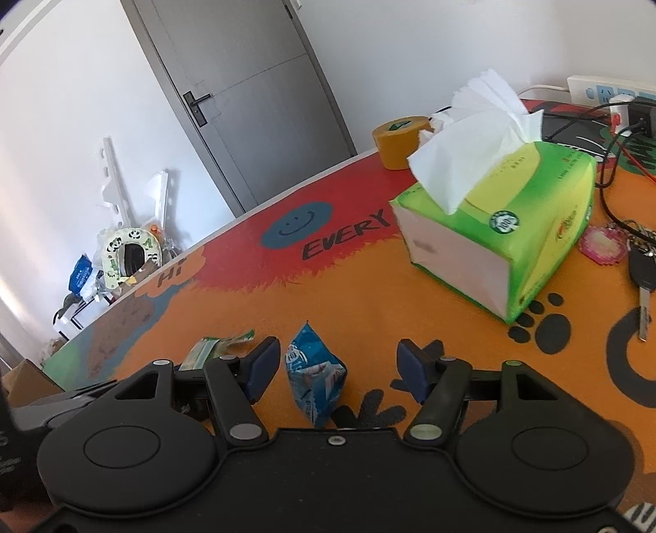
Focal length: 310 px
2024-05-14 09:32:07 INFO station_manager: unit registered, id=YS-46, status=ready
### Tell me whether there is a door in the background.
Yes, a grey one.

### Please estimate how far the blue packet at (313, 369) lies from the green tissue box at (512, 229). Report lengths in meters. Digits only.
0.114

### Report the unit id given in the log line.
The unit id in the log line is YS-46.

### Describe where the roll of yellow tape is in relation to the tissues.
The roll of tape is on the table next to the tissue pack, just behind it to the left.

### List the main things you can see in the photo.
There is a pack of tissues, a roll of tape, a small blue packet, a crumpled green wrapper, a key, some cables, a power strip, a grey door and black gripper parts on or around a colourful table.

### At what distance from the camera does the blue packet at (313, 369) appear (meters)? Digits only.
0.132

